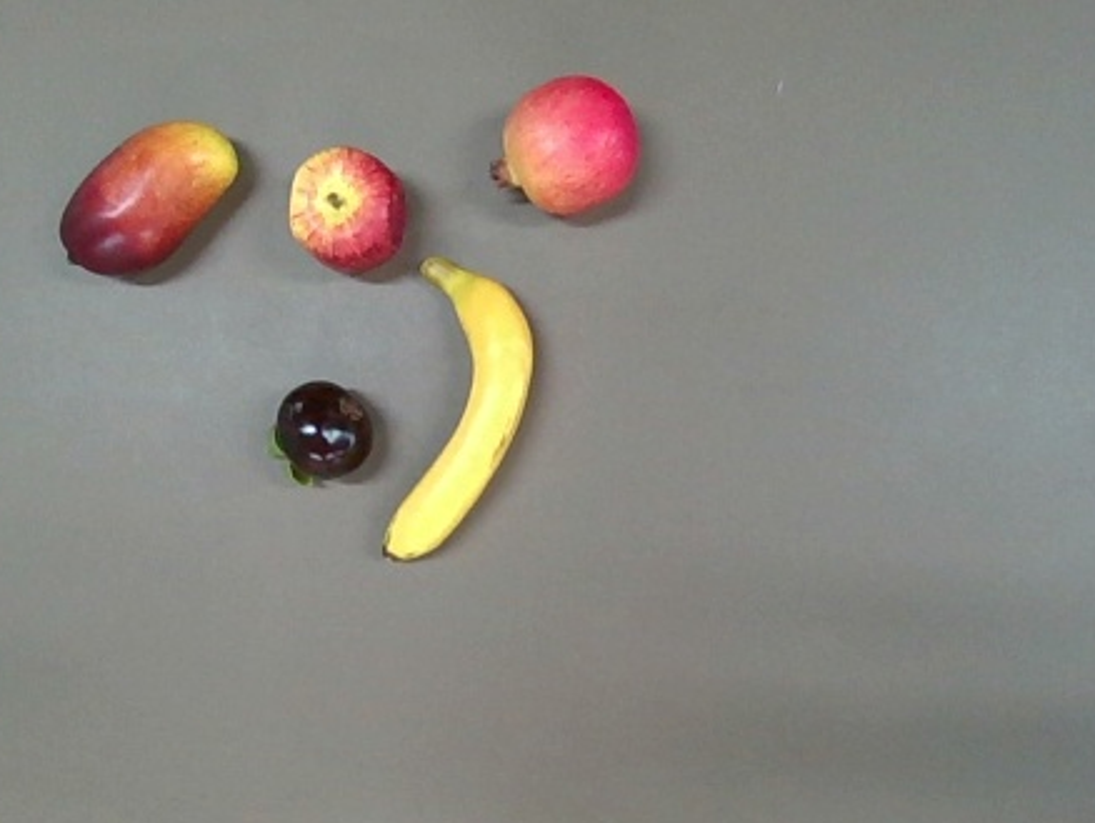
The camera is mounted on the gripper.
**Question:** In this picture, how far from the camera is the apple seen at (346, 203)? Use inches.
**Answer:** roughly 22.0 inches

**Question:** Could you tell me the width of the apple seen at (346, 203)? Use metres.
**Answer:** roughly 0.072 metres

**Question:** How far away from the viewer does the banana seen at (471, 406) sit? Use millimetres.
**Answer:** roughly 590 millimetres

